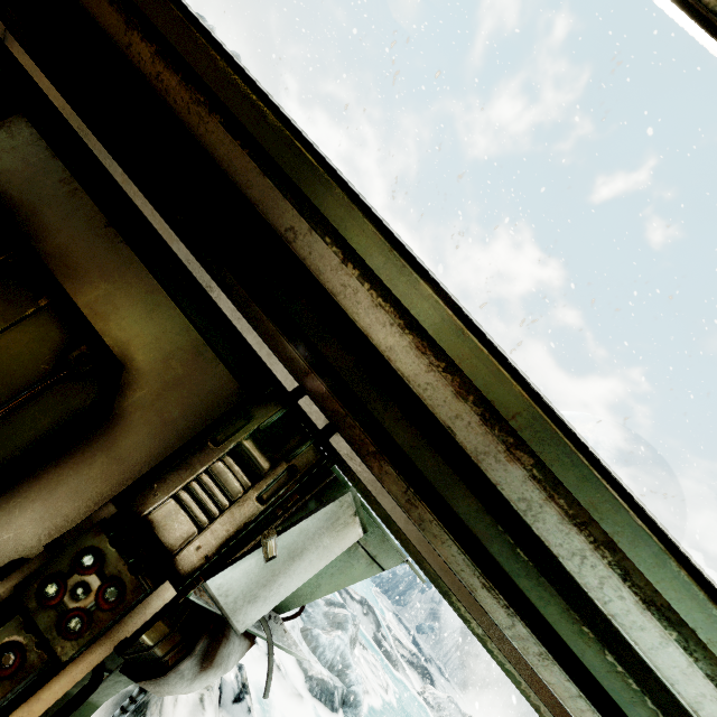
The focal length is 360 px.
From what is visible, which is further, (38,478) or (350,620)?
(350,620)

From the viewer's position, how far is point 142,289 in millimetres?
1210

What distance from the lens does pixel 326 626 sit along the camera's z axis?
12.3 m

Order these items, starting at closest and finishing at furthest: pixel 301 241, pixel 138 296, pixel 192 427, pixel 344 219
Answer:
pixel 344 219 → pixel 301 241 → pixel 192 427 → pixel 138 296

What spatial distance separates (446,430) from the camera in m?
0.95

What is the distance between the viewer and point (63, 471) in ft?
3.45

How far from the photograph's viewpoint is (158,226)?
1.23m

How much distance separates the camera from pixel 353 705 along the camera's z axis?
10.1m

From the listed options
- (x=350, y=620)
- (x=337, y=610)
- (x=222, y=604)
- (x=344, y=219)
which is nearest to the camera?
(x=344, y=219)

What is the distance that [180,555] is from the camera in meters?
0.93

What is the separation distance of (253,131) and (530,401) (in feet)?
3.28

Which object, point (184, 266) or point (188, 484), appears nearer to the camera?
point (188, 484)

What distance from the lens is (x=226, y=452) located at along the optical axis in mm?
998

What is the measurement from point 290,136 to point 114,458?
41.3 inches

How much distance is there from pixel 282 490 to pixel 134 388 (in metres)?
0.58

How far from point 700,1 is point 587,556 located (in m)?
1.08

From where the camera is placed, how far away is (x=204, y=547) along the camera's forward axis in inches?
36.9

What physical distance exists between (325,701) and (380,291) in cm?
1236

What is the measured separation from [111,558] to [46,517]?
364 millimetres

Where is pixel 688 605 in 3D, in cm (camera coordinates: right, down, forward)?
(73, 55, 80)

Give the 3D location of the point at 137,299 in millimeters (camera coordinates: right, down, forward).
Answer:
(-740, -197, 1199)

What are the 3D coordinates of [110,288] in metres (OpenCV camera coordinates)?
(-0.83, -0.23, 1.20)

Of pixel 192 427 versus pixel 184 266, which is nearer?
pixel 192 427
